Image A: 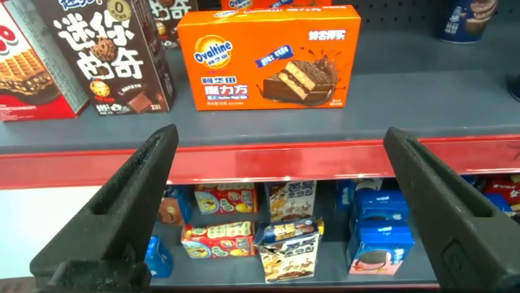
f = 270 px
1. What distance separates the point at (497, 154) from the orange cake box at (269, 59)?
0.26 m.
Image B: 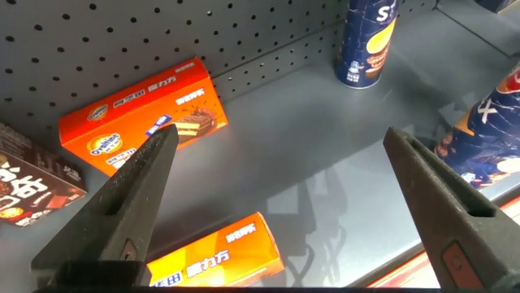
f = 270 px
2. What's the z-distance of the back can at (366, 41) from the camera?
0.32 m.
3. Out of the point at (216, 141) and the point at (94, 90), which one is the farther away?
The point at (216, 141).
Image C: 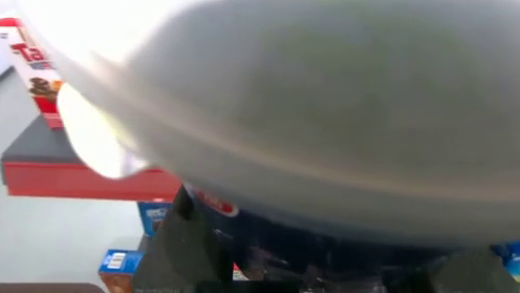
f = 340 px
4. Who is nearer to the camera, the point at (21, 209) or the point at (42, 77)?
The point at (42, 77).
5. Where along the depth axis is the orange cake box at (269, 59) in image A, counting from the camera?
0.27 m.
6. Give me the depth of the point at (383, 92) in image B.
0.39 m.
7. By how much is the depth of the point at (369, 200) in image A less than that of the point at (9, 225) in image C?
0.74 m.
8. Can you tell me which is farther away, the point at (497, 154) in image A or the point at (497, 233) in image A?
The point at (497, 154) in image A.
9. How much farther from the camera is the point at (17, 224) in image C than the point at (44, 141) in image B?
0.99 m.
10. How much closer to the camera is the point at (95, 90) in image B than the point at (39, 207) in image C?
1.07 m.
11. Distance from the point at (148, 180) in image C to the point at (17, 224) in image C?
1.21 m.
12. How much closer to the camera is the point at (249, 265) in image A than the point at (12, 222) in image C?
0.73 m.
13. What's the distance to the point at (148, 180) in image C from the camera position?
0.40 m.
